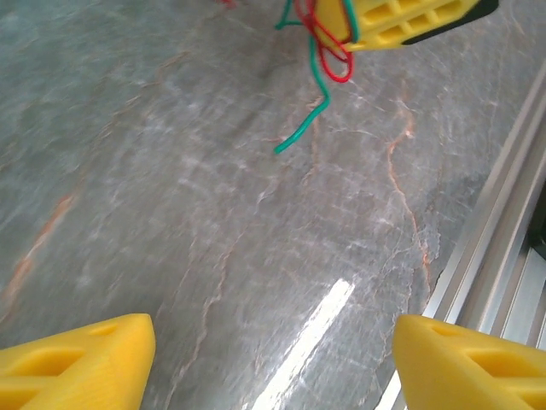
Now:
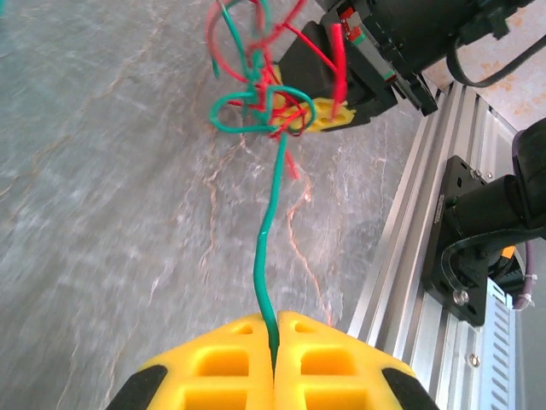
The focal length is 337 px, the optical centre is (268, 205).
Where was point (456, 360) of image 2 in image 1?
out of view
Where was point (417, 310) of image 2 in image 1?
[520, 264]
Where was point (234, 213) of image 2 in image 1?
[335, 141]
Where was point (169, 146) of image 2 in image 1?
[275, 69]
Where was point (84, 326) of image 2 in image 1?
[200, 224]
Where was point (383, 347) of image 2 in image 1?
[479, 293]
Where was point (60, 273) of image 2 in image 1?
[180, 175]
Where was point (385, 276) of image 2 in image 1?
[486, 224]
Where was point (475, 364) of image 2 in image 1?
out of view
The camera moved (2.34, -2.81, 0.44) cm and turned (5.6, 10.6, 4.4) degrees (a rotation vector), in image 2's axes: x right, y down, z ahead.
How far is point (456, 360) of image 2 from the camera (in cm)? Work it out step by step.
Match in image 1: out of view, so can't triangulate
Depth ≈ 27.0 cm
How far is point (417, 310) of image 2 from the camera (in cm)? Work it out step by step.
Match in image 1: (520, 264)
Lens distortion: small
Corrected for the turn = (520, 264) rotated by (-5.6, -10.6, -4.4) degrees = (442, 275)
Disparity in y = 275 − 310 = -35 px
Pixels from centre = 275 − 205 = 70 px
Depth = (focal length × move down − pixels from centre × move ahead) ÷ disparity = (337 × (-2.81) − 70 × 0.44) ÷ (-35) = (-946.97 − 30.8) ÷ (-35) = -977.77 ÷ (-35) = 27.9 cm
